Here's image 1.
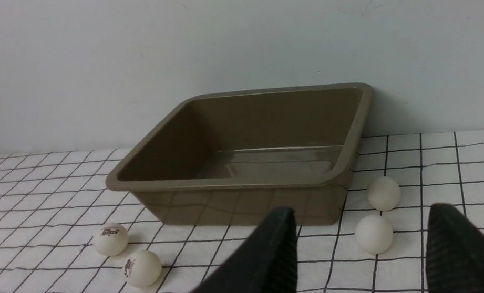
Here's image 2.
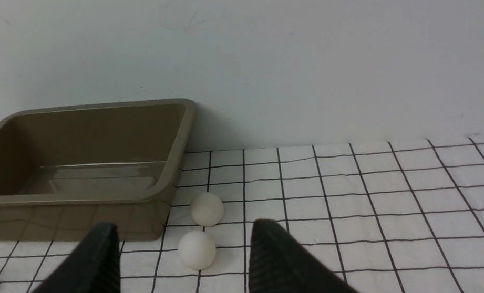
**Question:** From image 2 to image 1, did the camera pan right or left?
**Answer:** Left

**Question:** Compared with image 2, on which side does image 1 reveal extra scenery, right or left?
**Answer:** Left

